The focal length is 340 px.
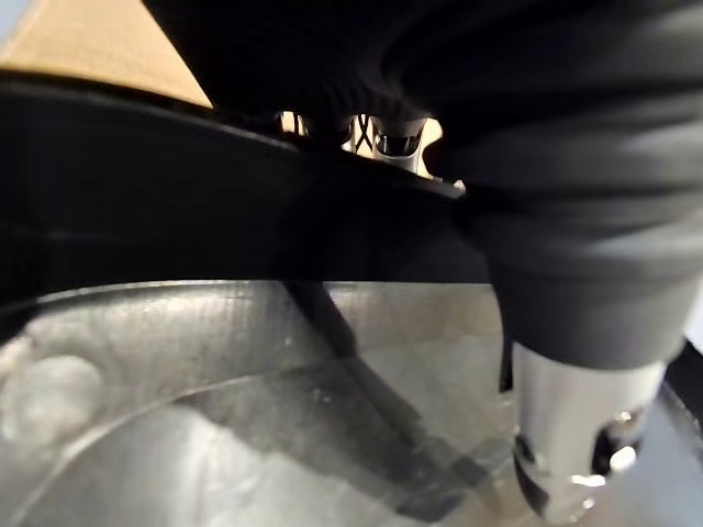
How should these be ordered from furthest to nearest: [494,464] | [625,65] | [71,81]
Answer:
[494,464] > [71,81] > [625,65]

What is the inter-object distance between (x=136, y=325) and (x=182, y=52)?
0.08m

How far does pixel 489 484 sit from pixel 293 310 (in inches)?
3.94

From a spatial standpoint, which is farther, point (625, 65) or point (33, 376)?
point (33, 376)

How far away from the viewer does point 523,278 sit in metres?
0.06

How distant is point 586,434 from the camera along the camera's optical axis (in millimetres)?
69

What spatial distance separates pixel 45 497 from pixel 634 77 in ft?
0.46

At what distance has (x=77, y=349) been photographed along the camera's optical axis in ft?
0.32

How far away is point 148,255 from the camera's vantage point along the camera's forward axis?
101mm

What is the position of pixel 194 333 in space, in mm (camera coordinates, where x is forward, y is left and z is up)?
(111, 53, -16)

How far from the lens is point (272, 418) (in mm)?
113

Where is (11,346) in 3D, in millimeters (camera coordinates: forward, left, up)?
(90, 92, -17)

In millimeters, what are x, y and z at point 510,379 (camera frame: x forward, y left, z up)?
(79, -35, -22)

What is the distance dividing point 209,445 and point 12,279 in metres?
0.07

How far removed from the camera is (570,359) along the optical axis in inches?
2.44

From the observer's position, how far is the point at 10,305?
0.299ft

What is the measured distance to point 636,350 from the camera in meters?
0.06

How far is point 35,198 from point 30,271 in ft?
0.07

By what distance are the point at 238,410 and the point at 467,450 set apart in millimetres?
91

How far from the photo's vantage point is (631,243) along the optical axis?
0.165 ft

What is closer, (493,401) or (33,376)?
(33,376)

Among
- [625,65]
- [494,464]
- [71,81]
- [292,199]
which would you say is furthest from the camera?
[494,464]
